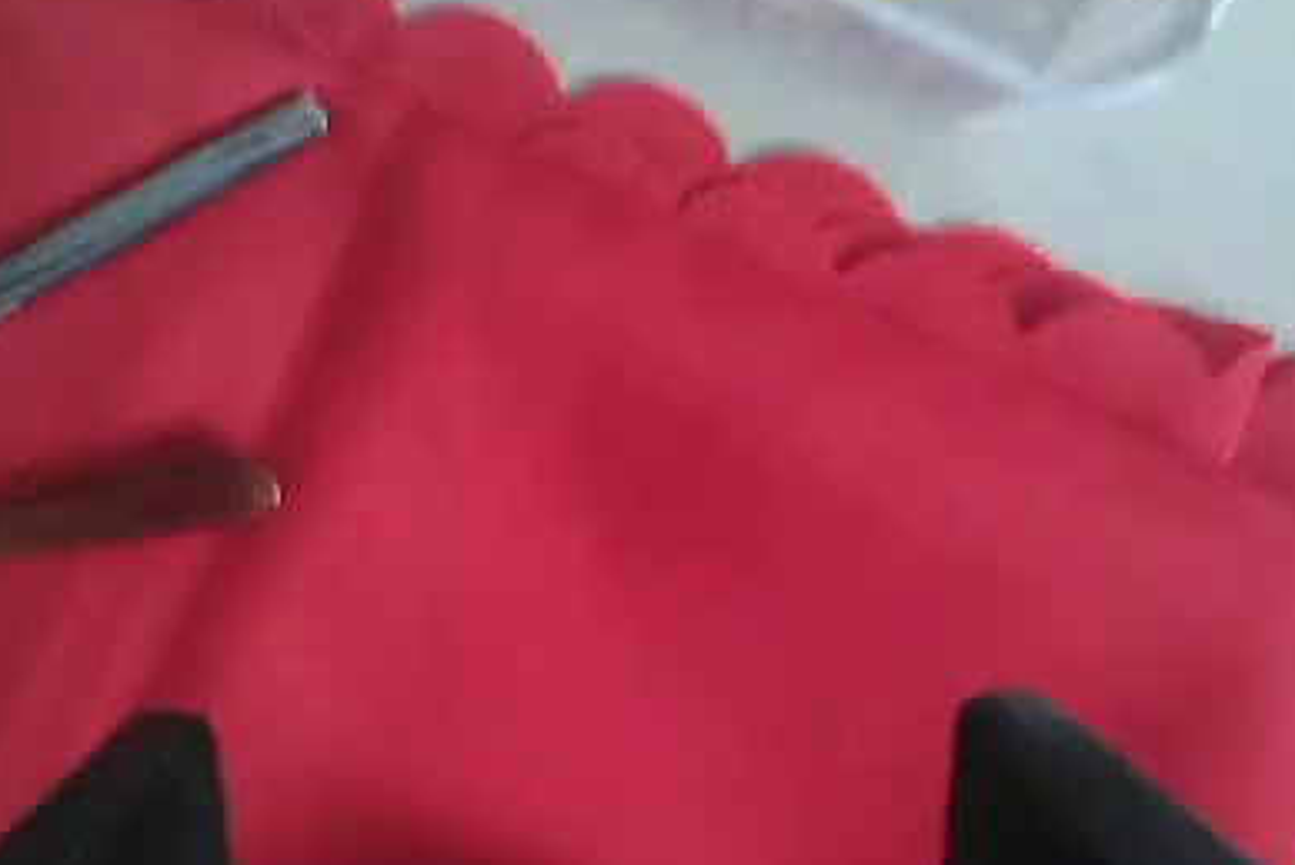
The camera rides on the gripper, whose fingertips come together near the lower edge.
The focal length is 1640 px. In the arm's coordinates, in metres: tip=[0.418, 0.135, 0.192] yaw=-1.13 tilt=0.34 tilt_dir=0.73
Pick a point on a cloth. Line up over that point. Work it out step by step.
Cloth: pixel (675, 499)
Spot straight below the gripper: (656, 508)
Gap right in the picture ≈ 0.004 m
Gap up in the picture ≈ 0.002 m
Picture right, in the arm's axes = (cos(yaw), sin(yaw)) = (cos(-1.13), sin(-1.13)) = (0.427, -0.904)
Picture up, in the arm's axes = (-sin(yaw), cos(yaw)) = (0.904, 0.427)
Move = gap right × picture right + gap up × picture up = 0.004 × (0.427, -0.904) + 0.002 × (0.904, 0.427) = (0.004, -0.003) m
Target = tip + move = (0.418, 0.135) + (0.004, -0.003) = (0.422, 0.132) m
Length of the move = √(0.004² + (-0.003)²) = 0.005 m
Lined up before the move (within 0.02 m)? 0.005 < 0.02, so yes
